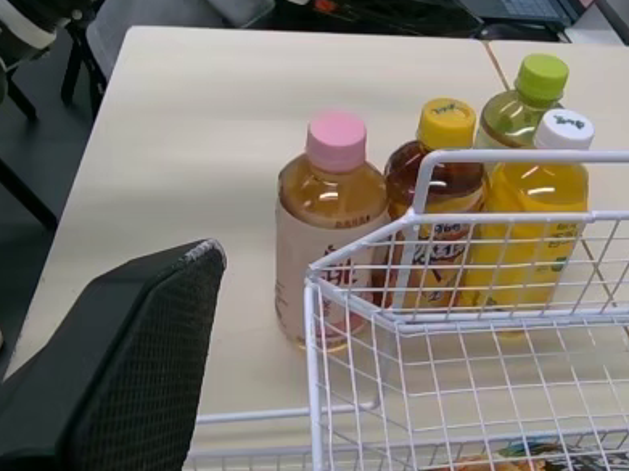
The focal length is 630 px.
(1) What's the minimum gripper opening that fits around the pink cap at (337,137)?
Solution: 0.030m
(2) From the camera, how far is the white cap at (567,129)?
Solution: 0.350m
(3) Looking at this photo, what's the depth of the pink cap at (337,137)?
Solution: 0.325m
